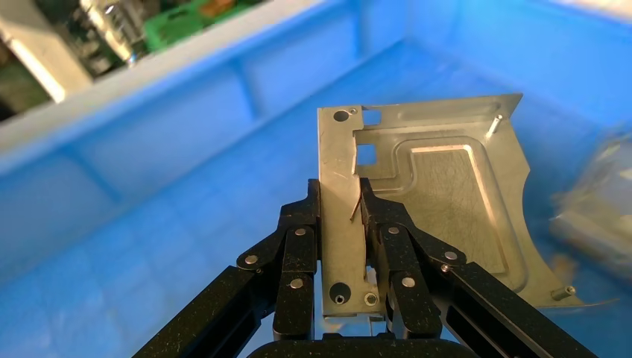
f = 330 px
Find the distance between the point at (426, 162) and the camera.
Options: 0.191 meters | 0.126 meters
0.191 meters
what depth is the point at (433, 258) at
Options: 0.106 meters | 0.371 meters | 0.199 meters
0.106 meters
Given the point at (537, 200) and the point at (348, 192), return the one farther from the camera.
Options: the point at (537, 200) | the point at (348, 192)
the point at (537, 200)
